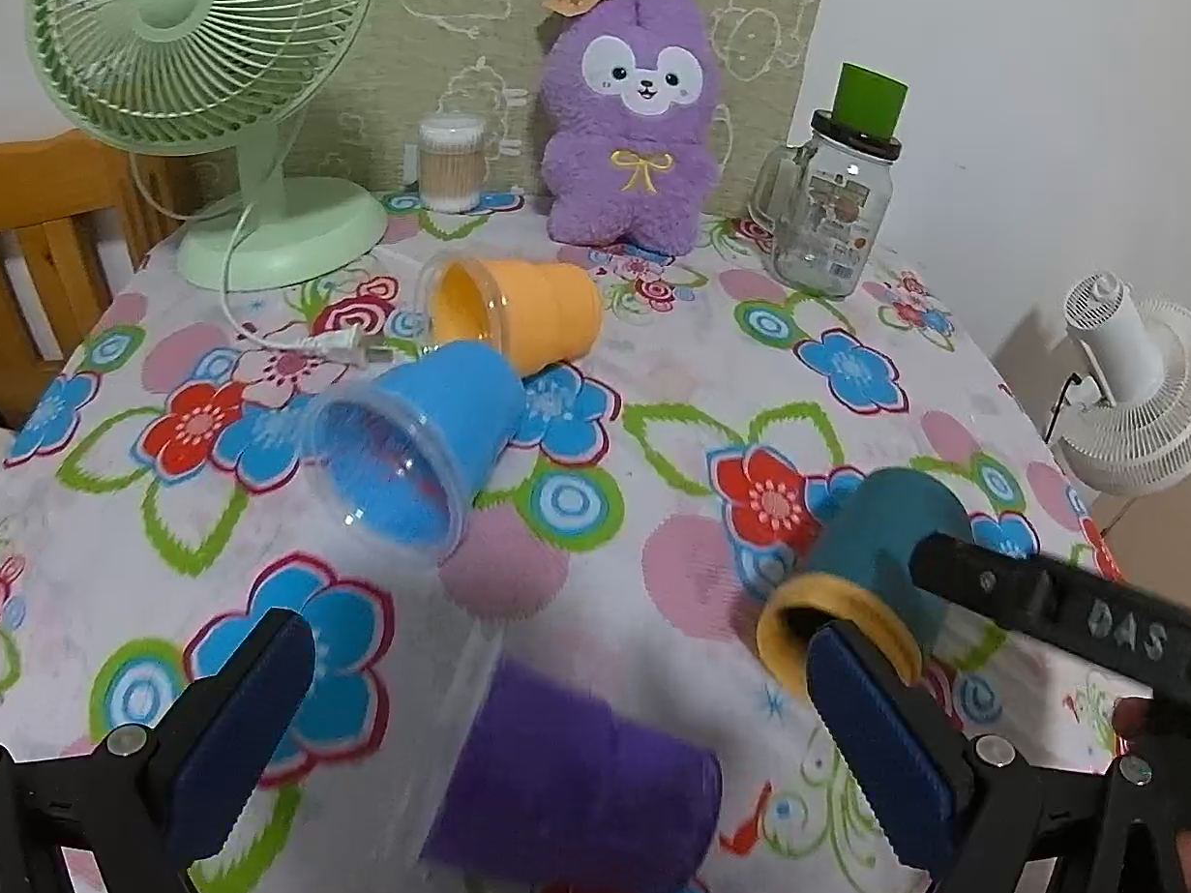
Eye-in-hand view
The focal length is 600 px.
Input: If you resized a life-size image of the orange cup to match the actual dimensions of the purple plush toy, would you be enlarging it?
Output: yes
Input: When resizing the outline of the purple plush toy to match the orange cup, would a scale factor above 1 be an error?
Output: yes
